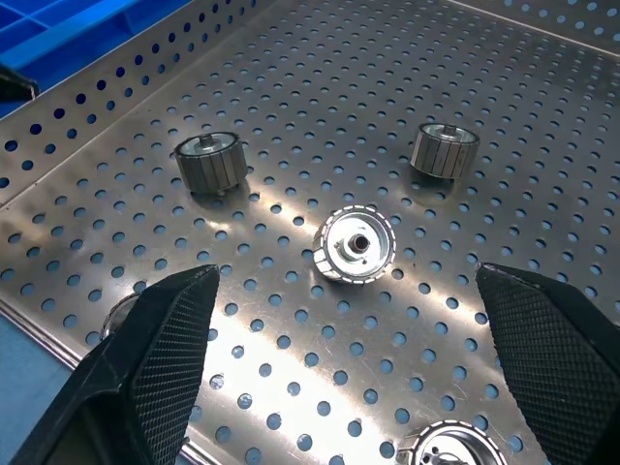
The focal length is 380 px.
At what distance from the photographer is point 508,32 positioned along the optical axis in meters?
0.350

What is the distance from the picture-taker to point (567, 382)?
2.68 inches

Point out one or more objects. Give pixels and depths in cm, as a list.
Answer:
- roller (355, 244): 19.2 cm

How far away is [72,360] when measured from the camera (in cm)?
17.8

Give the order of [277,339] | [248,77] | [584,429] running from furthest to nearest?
[248,77] → [277,339] → [584,429]

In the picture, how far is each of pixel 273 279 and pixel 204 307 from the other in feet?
0.387

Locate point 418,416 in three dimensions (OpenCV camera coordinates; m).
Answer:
(0.054, 0.086, 0.178)

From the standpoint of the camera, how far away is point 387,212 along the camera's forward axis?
238 mm

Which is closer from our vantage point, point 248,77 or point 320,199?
point 320,199

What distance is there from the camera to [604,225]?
0.239 metres

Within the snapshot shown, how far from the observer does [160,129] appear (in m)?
0.266

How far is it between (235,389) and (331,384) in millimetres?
46

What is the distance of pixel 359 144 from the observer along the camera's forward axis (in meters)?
0.267

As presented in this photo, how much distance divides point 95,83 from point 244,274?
6.15 inches

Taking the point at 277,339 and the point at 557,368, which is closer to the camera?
the point at 557,368

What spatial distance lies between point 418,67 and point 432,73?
13mm

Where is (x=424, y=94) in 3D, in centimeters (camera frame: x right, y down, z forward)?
(9.5, -10.8, 29.8)

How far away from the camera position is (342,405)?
0.179 m
